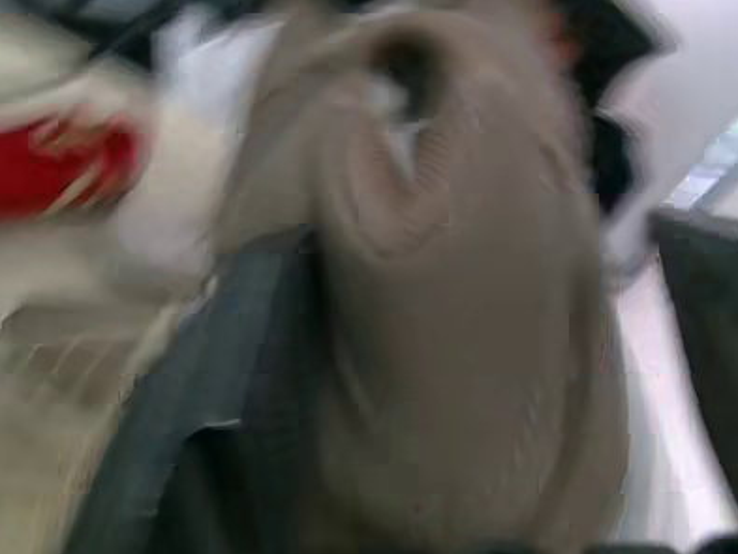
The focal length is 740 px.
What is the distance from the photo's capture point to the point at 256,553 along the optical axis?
0.267 feet

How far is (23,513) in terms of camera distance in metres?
0.384

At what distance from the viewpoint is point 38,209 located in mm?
508

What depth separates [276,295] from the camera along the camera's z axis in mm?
79

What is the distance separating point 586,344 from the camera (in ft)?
0.314

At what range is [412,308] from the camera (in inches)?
3.50

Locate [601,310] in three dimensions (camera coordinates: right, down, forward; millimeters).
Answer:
(31, 4, 97)

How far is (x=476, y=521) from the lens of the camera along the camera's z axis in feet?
0.302

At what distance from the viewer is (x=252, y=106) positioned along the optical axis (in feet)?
0.479

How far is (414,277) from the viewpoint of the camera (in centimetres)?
8.9
